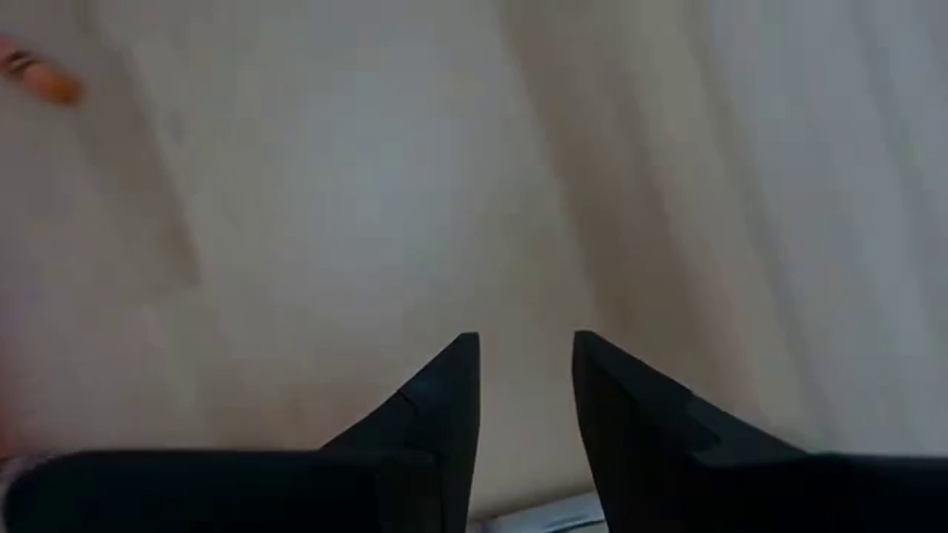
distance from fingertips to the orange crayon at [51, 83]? 161 mm
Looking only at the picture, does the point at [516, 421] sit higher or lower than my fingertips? lower
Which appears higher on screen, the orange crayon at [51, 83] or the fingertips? the orange crayon at [51, 83]
